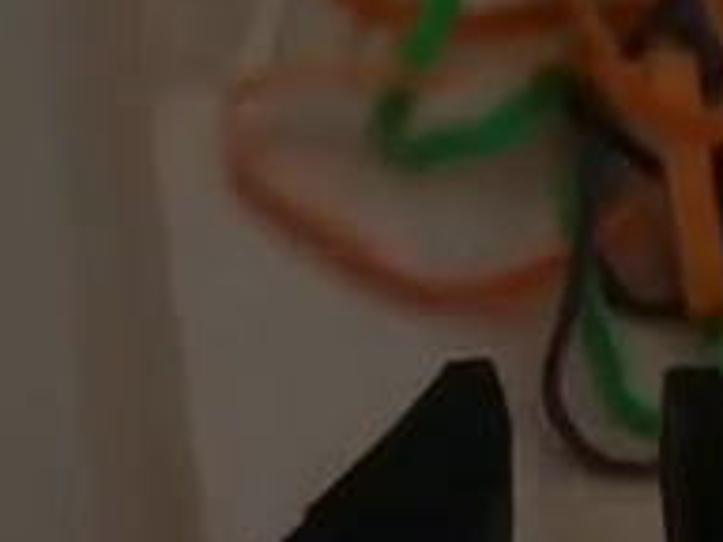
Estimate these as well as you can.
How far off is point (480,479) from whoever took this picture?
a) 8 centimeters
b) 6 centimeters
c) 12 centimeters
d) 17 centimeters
a

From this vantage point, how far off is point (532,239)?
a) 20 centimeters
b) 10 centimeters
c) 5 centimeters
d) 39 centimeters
a

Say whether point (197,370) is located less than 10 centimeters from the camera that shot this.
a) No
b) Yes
a

